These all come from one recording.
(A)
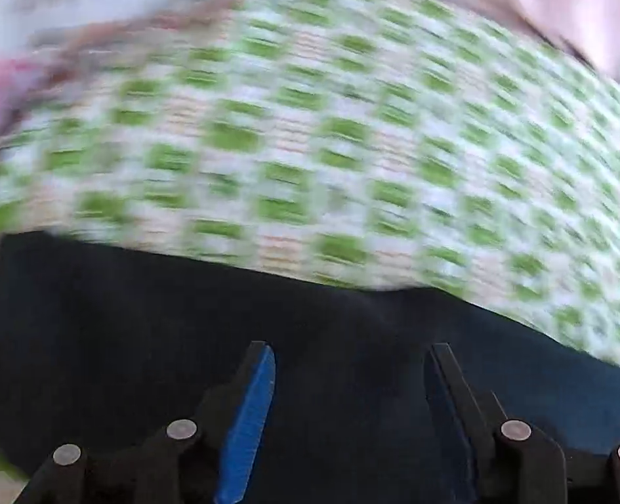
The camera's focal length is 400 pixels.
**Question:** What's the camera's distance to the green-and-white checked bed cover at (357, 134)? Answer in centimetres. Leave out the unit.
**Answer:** 30.2

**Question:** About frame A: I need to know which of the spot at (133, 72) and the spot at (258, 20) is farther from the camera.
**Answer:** spot at (258, 20)

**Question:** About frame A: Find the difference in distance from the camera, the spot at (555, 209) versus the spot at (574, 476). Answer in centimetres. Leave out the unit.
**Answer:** 28.3

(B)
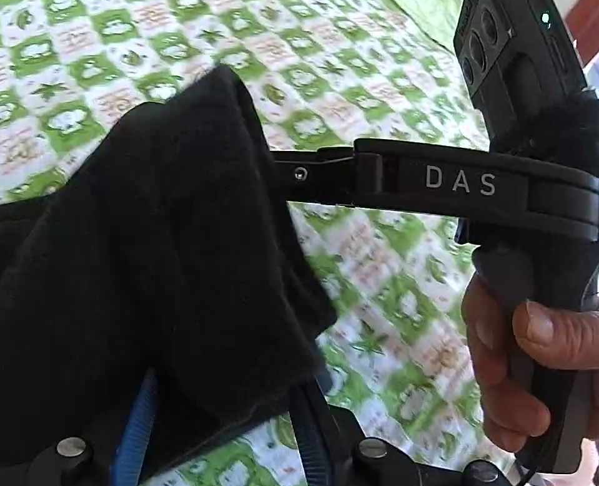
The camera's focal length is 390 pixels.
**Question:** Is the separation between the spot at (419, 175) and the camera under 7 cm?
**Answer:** no

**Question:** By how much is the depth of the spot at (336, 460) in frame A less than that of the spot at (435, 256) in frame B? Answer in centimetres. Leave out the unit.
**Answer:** 8.9

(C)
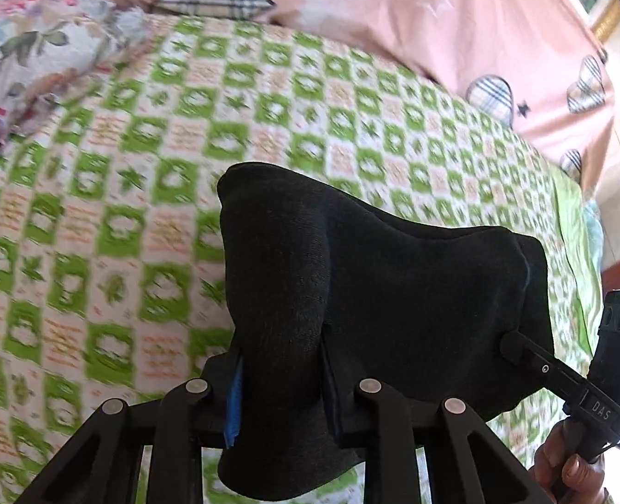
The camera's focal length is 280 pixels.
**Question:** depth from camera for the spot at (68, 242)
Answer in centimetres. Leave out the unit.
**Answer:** 16.4

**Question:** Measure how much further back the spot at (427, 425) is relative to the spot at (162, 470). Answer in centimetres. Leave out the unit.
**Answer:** 2.5

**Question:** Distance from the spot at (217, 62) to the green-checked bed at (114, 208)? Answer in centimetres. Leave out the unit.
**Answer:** 20.5

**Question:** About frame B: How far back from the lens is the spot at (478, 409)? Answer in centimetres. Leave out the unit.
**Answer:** 24.4

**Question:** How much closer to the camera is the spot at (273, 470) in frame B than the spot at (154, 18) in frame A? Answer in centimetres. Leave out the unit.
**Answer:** 11.2

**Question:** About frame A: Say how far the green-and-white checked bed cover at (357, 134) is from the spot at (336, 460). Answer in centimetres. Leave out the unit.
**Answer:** 23.0

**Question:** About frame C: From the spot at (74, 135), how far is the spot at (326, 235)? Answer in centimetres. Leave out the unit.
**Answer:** 25.2

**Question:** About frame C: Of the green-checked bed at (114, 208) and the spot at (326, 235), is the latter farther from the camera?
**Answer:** no

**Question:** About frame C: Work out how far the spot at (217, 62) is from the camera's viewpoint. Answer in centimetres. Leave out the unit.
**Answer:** 26.2

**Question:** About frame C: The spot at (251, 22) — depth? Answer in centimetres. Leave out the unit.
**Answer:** 28.9

